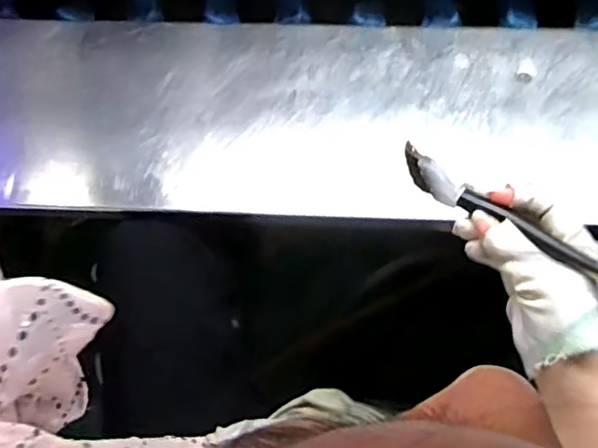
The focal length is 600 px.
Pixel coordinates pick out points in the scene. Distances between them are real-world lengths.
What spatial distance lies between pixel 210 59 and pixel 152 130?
0.11 metres

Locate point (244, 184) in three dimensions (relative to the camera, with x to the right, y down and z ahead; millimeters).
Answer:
(-61, -44, 678)

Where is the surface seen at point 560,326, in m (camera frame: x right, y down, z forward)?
(0.163, 0.064, 0.371)

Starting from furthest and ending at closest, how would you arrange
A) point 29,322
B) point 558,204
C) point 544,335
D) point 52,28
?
point 52,28 → point 558,204 → point 544,335 → point 29,322

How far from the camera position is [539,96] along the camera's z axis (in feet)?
2.19

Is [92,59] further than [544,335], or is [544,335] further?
[92,59]

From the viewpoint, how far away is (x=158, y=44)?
2.358 ft

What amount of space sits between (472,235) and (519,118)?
11.97 inches

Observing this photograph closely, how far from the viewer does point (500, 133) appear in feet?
2.17

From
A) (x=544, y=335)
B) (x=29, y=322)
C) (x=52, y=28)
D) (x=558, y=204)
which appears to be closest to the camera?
(x=29, y=322)

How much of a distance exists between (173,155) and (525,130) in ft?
1.30

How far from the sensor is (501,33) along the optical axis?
69.5cm

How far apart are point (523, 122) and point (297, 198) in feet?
0.87

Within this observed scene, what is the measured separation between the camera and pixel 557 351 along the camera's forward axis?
374mm

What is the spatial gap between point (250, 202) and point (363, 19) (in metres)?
0.28

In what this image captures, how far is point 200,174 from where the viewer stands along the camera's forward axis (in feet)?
2.23

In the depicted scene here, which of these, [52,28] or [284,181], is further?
[52,28]

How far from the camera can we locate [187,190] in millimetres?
676

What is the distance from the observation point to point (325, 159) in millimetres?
673

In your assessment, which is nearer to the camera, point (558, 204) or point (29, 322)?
point (29, 322)

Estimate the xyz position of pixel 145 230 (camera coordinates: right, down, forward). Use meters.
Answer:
(-0.173, 0.007, 0.690)

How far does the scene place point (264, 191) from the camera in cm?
67.4

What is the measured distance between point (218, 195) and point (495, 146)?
31.2cm
